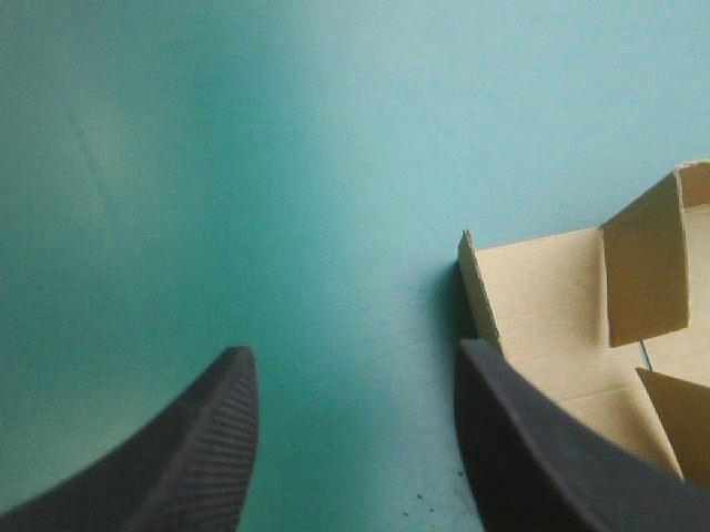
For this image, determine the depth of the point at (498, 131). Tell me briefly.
The point at (498, 131) has a depth from the camera of 16.7 in.
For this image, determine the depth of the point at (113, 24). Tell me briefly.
The point at (113, 24) has a depth from the camera of 17.9 in.
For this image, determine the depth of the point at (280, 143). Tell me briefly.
The point at (280, 143) has a depth from the camera of 16.6 in.
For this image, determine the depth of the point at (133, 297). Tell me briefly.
The point at (133, 297) has a depth from the camera of 15.3 in.
